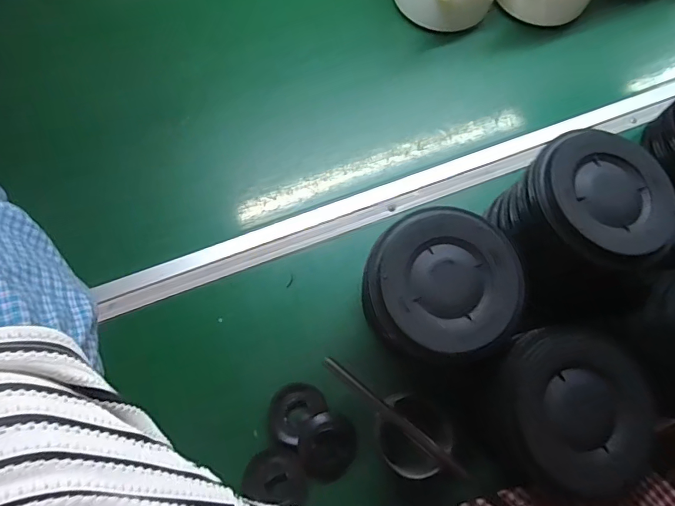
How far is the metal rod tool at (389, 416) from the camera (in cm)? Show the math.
Edge pixels: (328, 357), (466, 479)
Real size parallel to the image plane ≈ 17.3 cm
Size in pixels = √((466 − 328)² + (479 − 357)²) = 184 px
Focal length ≈ 450 px
Distance = focal length × real size ÷ size in pixels = 450 × 17.3 ÷ 184 = 42.3 cm
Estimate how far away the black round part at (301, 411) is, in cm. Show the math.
Edge pixels: (317, 387), (272, 440)
Real size parallel to the image plane ≈ 7.2 cm
Size in pixels = √((317 − 272)² + (440 − 387)²) = 70 px
Distance = focal length × real size ÷ size in pixels = 450 × 7.2 ÷ 70 = 46.3 cm
